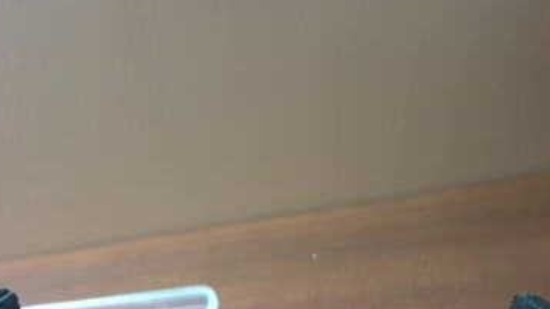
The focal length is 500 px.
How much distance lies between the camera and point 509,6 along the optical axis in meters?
0.54

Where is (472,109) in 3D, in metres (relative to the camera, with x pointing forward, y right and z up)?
(0.588, 0.233, 0.054)

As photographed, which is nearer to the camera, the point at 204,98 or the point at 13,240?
the point at 204,98

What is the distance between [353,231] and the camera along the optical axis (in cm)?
59.9

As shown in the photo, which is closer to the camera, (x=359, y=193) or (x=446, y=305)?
(x=446, y=305)

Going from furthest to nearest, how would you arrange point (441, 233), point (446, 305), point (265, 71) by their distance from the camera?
point (265, 71) > point (441, 233) > point (446, 305)

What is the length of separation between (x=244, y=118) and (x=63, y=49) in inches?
9.55

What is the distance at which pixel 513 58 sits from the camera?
563 millimetres

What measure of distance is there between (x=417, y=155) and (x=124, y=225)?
40.9 cm

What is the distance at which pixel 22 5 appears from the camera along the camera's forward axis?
594 millimetres

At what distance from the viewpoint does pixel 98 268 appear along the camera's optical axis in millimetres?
660

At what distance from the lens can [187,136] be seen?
2.100ft

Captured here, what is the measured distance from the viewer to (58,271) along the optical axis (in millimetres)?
677

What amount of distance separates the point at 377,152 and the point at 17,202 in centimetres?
50.8

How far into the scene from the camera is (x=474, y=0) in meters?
0.54

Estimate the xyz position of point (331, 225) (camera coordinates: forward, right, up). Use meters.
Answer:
(0.622, 0.070, -0.088)

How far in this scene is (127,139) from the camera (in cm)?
65.1

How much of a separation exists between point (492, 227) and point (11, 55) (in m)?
0.61

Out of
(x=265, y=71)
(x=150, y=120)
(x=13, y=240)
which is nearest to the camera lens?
(x=265, y=71)

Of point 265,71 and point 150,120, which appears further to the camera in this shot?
point 150,120

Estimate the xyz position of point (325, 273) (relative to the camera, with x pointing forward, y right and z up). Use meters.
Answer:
(0.533, 0.053, -0.125)

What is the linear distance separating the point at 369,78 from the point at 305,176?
0.15 metres

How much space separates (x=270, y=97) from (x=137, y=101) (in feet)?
0.56
